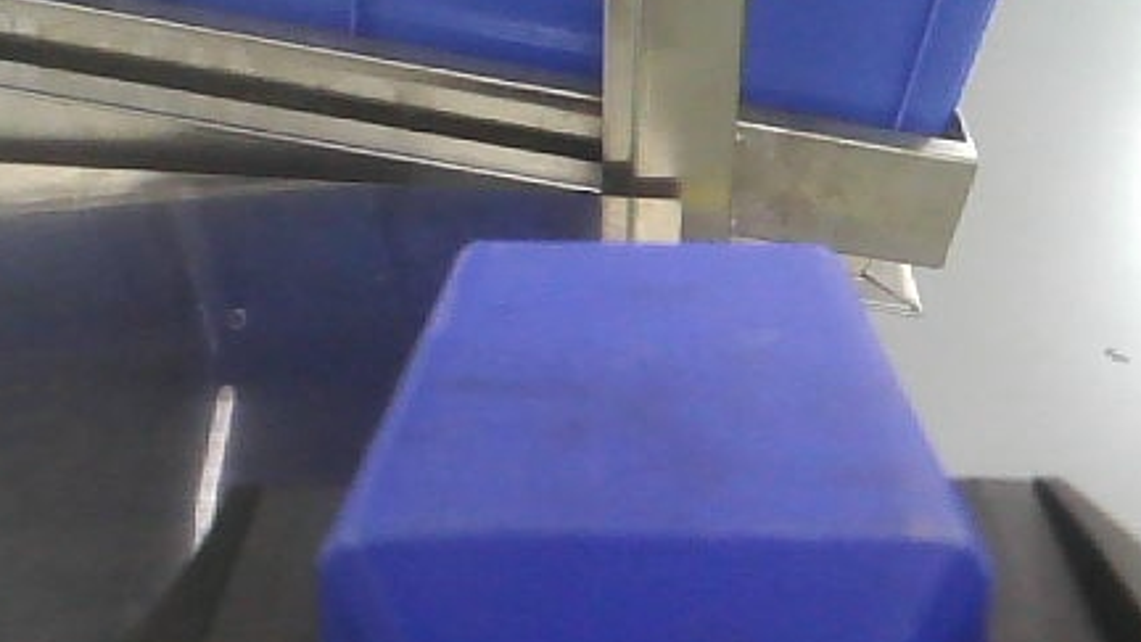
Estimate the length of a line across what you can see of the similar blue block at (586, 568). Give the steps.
Real size ~ 3.9 cm
Opposite edges: (323, 568), (986, 568)
Size in pixels = 986 - 323 = 663 px
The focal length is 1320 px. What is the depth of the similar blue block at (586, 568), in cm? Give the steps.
Distance from the camera = focal length * real size / size in pixels = 1320 * 3.9 / 663 = 7.8 cm
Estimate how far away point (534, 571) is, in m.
0.077
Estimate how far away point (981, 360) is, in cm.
168.0
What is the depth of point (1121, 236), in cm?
194.1
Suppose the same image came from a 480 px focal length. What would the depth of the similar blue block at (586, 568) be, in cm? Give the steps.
Distance from the camera = focal length * real size / size in pixels = 480 * 3.9 / 663 = 2.8 cm
